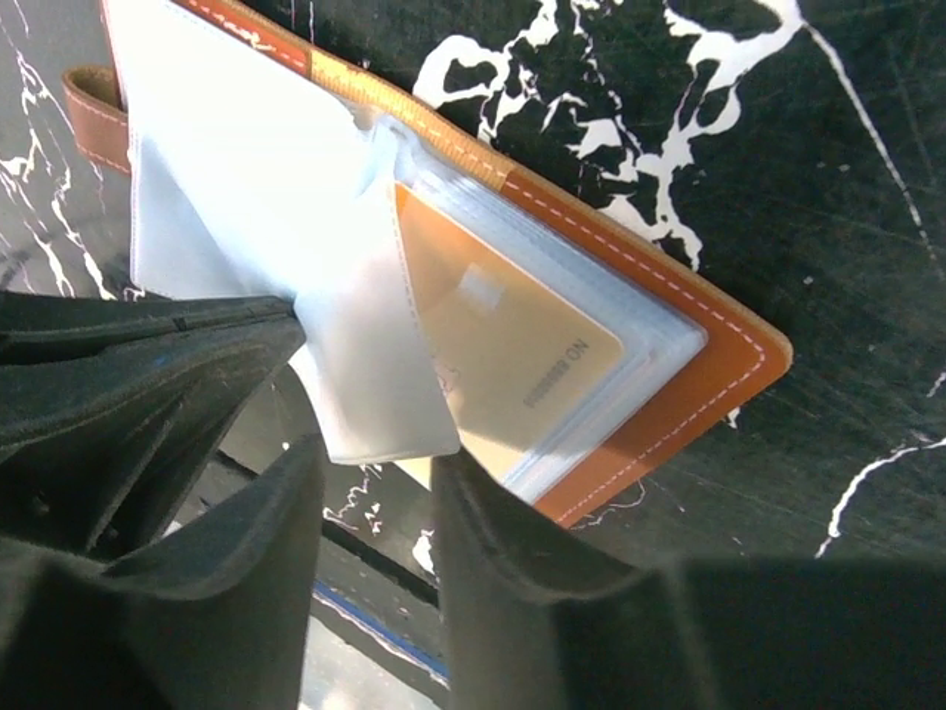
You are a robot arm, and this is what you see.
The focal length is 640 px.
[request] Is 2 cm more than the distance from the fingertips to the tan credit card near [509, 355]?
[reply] No
